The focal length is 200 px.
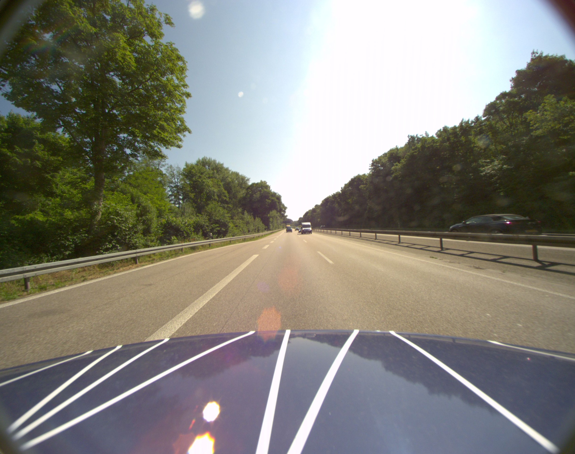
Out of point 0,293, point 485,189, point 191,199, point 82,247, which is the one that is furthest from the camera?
point 191,199

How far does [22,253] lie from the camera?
23.0ft

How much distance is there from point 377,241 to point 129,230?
58.5 ft

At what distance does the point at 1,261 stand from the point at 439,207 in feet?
133

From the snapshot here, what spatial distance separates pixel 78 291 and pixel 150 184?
3620cm

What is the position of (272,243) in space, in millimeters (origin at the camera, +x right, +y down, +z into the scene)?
(-1686, 1496, 20524)

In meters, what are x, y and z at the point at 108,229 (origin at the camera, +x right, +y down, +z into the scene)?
(-8.59, 0.03, 9.62)

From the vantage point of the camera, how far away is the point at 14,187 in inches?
565

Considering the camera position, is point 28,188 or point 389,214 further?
point 389,214

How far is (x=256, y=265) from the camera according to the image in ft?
29.9

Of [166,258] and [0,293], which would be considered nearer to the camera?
[0,293]

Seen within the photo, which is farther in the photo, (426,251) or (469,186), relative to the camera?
(469,186)

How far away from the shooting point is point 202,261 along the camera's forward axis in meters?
10.8

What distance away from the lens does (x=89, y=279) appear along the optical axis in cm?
760

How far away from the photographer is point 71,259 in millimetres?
8416

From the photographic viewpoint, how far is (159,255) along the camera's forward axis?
1274cm

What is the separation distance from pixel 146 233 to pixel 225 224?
10.9 metres

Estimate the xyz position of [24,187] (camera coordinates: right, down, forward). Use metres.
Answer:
(-19.60, -3.13, 14.98)

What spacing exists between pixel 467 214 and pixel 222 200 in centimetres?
6645

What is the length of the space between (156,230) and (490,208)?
33353mm

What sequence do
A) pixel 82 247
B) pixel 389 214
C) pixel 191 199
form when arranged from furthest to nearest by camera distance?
pixel 191 199, pixel 389 214, pixel 82 247

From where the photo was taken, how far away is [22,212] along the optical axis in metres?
15.3

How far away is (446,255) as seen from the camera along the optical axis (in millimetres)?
9631
